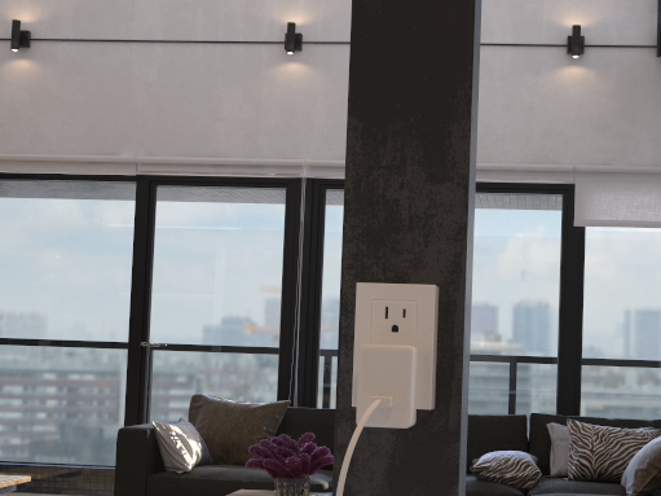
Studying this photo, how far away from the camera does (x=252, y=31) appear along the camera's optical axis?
715cm

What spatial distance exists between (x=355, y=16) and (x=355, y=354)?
274mm

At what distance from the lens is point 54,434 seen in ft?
23.5

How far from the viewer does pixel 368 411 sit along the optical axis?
2.53ft

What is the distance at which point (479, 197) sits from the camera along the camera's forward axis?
6888 millimetres

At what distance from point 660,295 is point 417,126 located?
6.03 meters

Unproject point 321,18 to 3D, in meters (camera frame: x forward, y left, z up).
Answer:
(7.09, 0.05, 1.39)

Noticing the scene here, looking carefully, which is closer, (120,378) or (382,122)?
(382,122)

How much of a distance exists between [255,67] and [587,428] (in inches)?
118

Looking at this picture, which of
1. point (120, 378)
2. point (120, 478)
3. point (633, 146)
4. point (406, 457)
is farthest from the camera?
point (120, 378)

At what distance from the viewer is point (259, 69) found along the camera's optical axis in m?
7.12

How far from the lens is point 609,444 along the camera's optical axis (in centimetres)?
569

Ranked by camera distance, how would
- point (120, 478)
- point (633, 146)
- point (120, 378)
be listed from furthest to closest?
point (120, 378), point (633, 146), point (120, 478)

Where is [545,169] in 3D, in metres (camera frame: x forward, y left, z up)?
(6.71, -1.27, 0.47)

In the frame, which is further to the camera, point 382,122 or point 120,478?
point 120,478

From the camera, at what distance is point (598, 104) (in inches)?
265

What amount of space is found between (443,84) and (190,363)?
20.7 feet

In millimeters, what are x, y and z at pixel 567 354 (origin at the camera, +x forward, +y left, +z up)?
(6663, -1396, -625)

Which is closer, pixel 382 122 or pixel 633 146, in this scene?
pixel 382 122

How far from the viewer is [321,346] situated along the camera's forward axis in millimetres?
6958

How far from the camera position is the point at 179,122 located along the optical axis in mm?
7174

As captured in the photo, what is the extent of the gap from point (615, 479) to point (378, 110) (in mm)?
5090

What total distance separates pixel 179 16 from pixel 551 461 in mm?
3545
